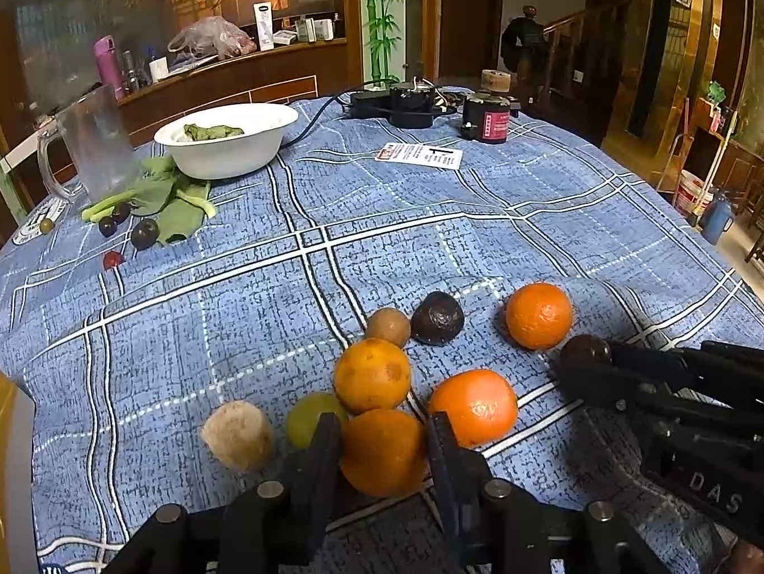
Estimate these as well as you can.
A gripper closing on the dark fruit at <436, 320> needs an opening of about 24 mm.
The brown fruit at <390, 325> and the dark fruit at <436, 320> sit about 23 mm from each other.
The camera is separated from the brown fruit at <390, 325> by 160 mm.
